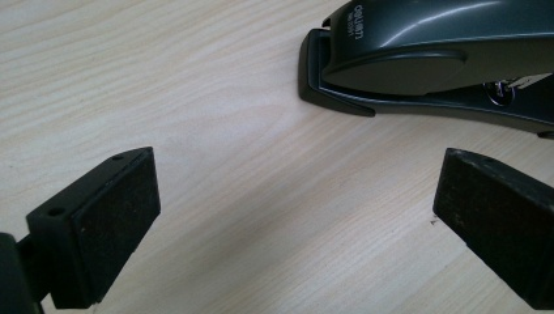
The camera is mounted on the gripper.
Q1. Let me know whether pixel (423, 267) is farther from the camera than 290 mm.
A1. no

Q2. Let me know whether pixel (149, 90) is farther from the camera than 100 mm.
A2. yes

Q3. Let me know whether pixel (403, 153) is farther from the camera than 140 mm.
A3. yes

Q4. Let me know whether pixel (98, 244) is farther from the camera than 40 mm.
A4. yes

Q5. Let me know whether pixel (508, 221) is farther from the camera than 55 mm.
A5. yes

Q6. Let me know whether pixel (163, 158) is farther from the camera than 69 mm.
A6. yes

